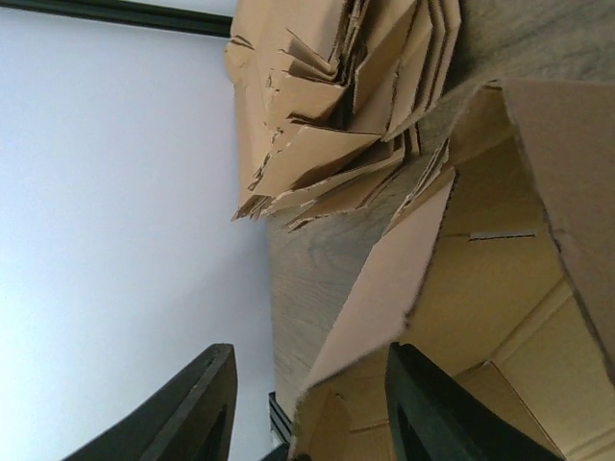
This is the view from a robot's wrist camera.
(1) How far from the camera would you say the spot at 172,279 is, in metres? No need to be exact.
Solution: approx. 0.69 metres
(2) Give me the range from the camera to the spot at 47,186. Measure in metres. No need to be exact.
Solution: approx. 0.62 metres
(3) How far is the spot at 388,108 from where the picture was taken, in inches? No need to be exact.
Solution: approx. 11 inches
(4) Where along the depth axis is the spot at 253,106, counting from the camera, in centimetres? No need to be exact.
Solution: approx. 55 centimetres
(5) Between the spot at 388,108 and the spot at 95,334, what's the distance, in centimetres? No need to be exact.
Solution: approx. 62 centimetres
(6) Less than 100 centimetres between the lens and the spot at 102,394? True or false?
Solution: true
